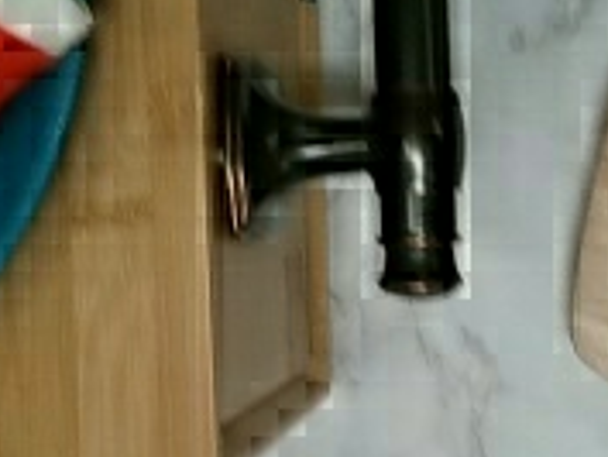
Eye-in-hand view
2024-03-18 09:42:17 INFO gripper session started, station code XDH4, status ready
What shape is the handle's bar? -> A straight cylinder.
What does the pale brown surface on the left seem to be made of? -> It seems to be made of wood.
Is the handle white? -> No, it's dark.
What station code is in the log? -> The station code is XDH4.
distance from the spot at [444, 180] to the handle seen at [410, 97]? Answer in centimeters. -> Estimated: 2.4cm.
